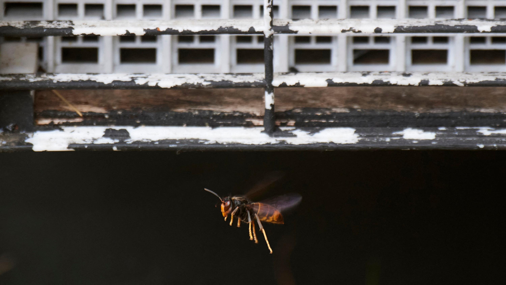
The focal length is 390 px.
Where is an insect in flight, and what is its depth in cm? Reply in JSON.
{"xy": [256, 210], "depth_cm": 13.9}
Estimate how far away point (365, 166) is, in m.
0.19
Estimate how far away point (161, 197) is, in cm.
19.3
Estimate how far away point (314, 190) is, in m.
0.19
